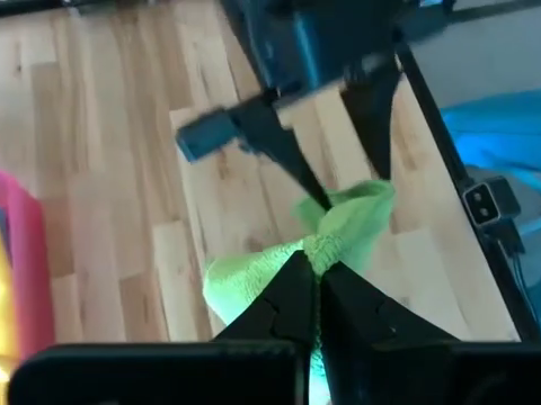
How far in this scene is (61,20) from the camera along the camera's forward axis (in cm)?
51.1

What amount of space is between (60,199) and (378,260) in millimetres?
369

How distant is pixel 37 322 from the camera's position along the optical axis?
0.351 metres

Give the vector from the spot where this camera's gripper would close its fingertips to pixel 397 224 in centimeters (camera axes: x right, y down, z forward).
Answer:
(13.2, 0.5, 30.6)

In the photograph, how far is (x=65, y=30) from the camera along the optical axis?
1.659 feet

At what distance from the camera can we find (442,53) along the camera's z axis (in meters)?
1.564

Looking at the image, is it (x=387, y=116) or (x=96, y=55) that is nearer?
(x=387, y=116)

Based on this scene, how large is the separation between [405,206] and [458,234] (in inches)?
2.66

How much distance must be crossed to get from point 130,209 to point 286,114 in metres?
0.221

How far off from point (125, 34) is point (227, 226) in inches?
12.21

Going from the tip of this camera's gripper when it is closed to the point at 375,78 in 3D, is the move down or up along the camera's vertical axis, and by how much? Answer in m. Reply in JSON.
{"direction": "up", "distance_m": 0.096}

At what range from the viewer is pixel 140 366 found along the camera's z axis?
1.37 inches

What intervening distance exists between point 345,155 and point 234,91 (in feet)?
0.541

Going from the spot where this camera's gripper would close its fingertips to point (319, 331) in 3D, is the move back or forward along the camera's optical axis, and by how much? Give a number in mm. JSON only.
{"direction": "back", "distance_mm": 18}

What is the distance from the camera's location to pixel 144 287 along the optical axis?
0.395 metres

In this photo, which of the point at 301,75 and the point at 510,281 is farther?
the point at 510,281

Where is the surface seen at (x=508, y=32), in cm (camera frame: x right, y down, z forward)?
(107.9, -77.3, 160.3)

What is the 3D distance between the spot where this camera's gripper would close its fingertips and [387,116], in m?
0.149

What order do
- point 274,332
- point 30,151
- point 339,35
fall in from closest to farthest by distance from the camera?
point 274,332 → point 339,35 → point 30,151

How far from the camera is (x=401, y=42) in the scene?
0.210 meters

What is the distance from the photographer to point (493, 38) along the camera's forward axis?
1.591 m

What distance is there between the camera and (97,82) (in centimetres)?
47.8

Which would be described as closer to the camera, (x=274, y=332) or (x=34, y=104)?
(x=274, y=332)

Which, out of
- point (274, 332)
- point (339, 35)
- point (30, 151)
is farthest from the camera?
point (30, 151)

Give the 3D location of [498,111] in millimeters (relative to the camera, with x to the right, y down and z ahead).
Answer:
(510, -203, 792)

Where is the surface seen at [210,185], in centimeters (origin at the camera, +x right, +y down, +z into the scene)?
(-7.0, -2.0, 43.2)

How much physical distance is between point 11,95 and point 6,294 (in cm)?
27.2
